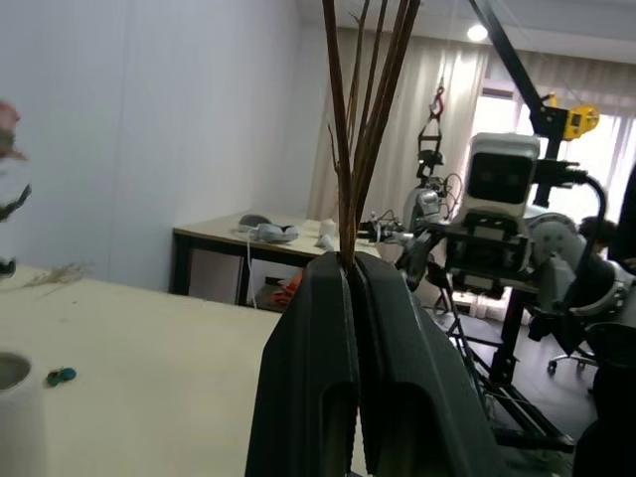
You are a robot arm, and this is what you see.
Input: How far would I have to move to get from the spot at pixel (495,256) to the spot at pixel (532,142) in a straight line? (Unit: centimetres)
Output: The distance is about 8 cm.
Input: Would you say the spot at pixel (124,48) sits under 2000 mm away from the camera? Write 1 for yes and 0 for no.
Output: 1
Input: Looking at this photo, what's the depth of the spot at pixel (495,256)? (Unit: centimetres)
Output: The camera is 27 cm from the spot at pixel (495,256).
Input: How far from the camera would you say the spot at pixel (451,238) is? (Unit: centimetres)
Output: 28 cm or so.
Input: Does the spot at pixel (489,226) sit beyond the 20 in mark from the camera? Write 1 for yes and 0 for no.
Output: 0
